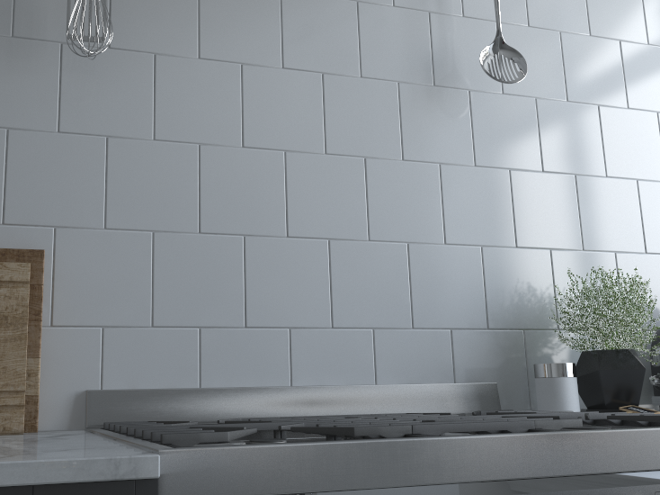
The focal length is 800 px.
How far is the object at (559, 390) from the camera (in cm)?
145.9
